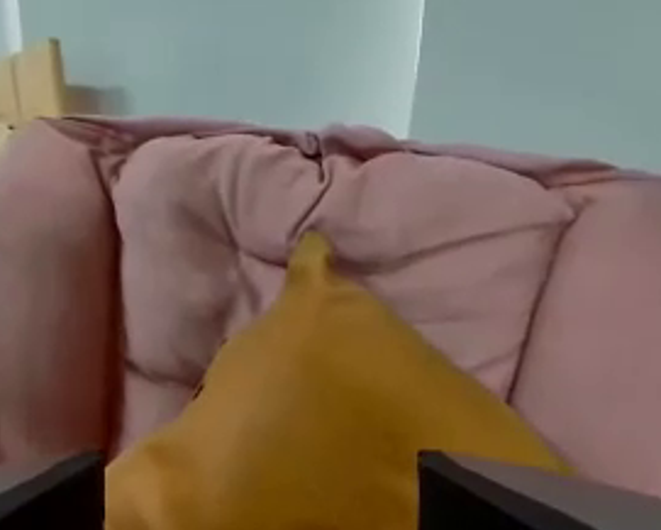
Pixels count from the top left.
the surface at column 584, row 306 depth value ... 10.1 inches.
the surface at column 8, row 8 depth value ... 38.9 inches.
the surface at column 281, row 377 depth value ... 7.1 inches.
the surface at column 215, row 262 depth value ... 11.1 inches.
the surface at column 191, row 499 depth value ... 6.0 inches.
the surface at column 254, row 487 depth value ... 5.9 inches.
